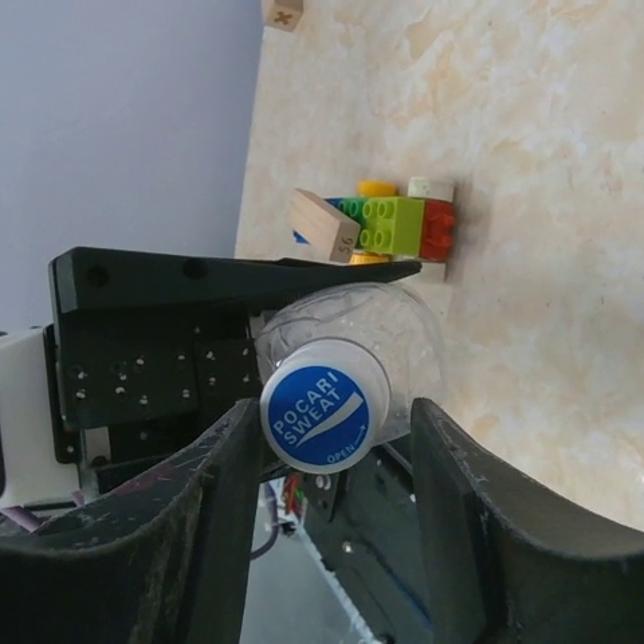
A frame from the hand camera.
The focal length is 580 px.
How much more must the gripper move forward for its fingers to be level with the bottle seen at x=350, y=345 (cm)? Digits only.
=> 1.3
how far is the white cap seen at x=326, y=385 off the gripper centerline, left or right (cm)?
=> left 0.2
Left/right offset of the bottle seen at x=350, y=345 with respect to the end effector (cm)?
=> right 0.3
